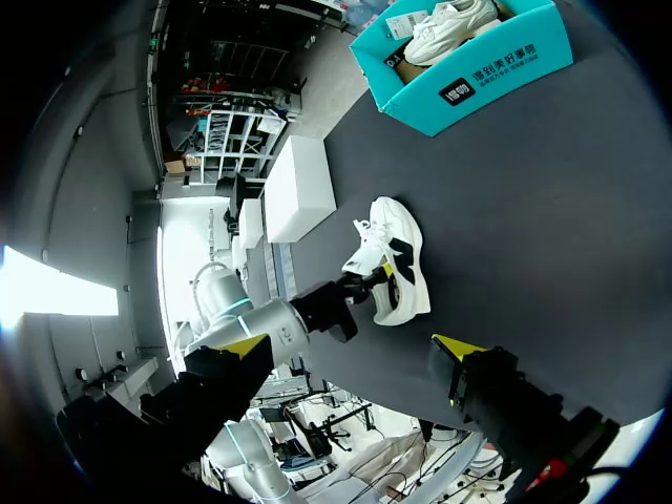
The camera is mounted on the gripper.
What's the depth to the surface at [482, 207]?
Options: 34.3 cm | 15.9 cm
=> 34.3 cm
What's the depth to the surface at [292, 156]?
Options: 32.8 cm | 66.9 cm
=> 66.9 cm
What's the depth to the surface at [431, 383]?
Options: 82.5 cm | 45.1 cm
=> 45.1 cm
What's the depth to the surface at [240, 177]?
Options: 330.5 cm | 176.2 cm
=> 330.5 cm
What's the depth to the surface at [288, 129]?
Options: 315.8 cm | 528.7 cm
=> 315.8 cm
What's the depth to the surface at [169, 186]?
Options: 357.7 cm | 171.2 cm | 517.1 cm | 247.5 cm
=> 357.7 cm
